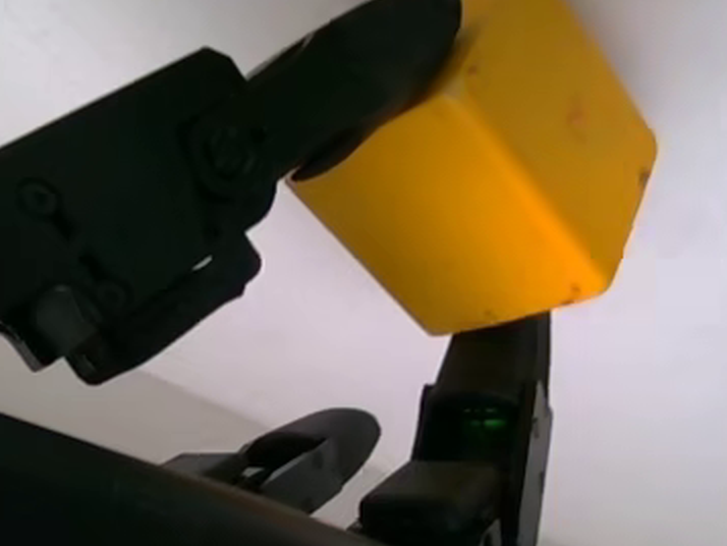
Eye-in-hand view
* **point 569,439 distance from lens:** 46.3 cm
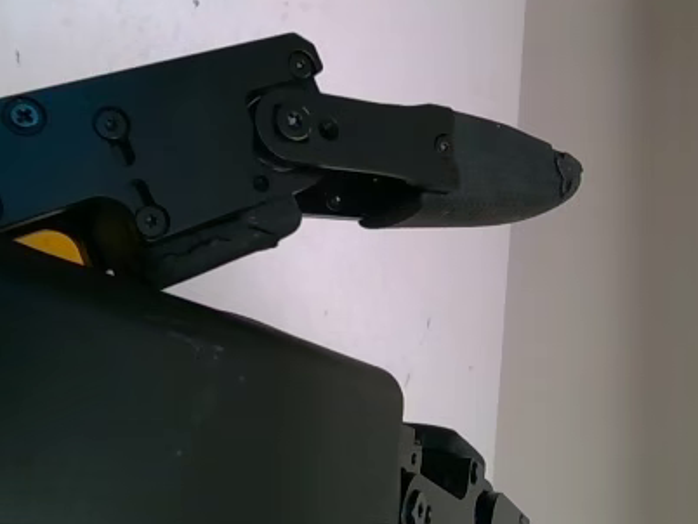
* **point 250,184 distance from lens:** 8.8 cm
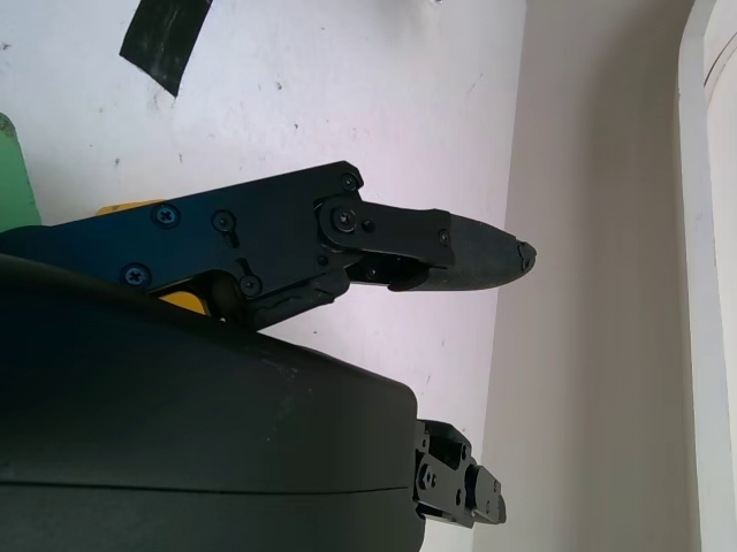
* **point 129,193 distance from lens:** 19.5 cm
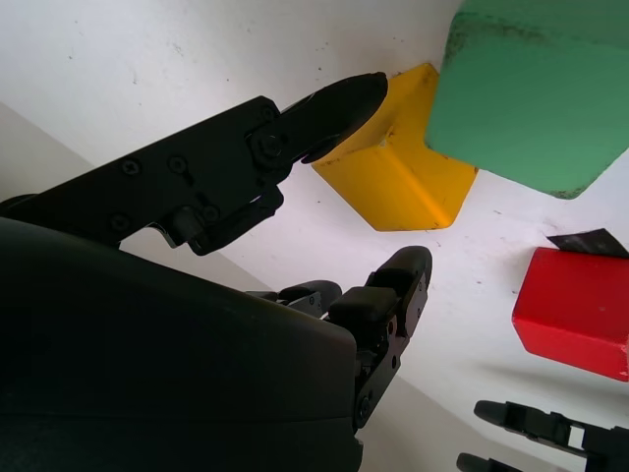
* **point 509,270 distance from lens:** 25.4 cm
